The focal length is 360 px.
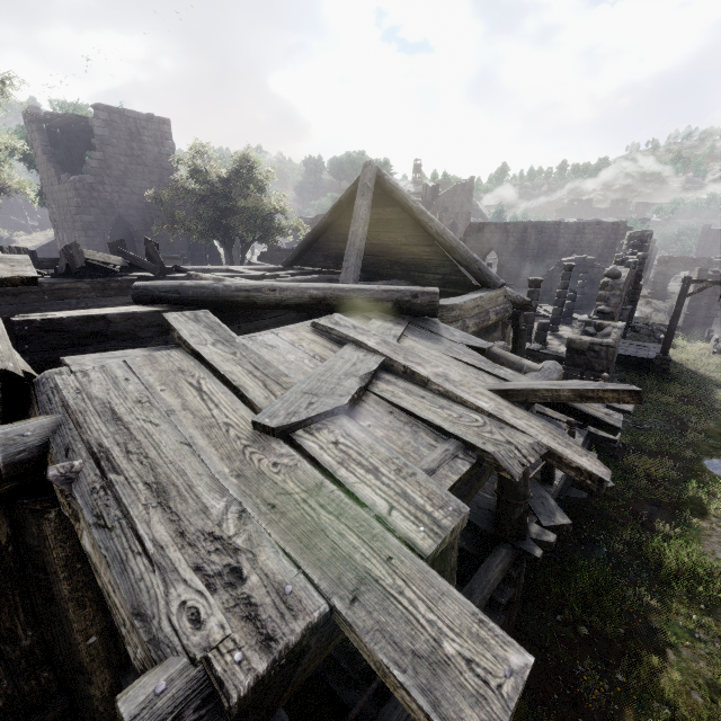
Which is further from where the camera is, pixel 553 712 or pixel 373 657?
pixel 553 712

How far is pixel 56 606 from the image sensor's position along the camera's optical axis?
296 cm

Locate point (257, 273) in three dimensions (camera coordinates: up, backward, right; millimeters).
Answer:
(2779, -11477, -3282)

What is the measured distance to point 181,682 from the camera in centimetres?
129

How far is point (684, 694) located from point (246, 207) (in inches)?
852

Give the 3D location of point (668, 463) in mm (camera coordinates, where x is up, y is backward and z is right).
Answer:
(-3045, -10648, 9101)

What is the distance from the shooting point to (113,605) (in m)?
1.60

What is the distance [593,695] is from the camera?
208 inches

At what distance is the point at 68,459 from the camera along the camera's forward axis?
83.9 inches

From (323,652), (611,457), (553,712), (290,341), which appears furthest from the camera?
(611,457)

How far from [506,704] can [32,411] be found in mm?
3269

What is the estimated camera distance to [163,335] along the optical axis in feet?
18.1

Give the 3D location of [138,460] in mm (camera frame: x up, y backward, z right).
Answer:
(-586, -2119, -1308)

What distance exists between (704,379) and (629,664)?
55.8 ft

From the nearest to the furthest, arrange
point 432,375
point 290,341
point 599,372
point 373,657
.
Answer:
point 373,657 → point 432,375 → point 290,341 → point 599,372

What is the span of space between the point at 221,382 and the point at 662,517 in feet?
35.6

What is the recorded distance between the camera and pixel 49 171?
21.6m

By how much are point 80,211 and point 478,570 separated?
25791mm

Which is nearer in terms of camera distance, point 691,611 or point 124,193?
point 691,611

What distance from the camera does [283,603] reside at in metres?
1.56

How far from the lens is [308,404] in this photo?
8.98 feet

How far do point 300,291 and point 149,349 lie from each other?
2.49 meters
